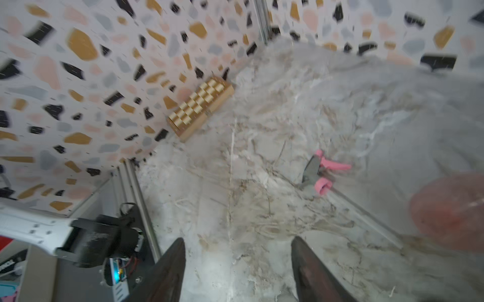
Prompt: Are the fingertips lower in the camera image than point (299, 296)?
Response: No.

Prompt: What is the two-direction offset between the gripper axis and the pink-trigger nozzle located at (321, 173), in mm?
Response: Right 171 millimeters, down 112 millimeters.

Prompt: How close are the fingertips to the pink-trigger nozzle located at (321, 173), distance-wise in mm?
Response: 313 millimeters.

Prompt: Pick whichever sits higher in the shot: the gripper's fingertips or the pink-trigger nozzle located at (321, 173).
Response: The pink-trigger nozzle located at (321, 173).

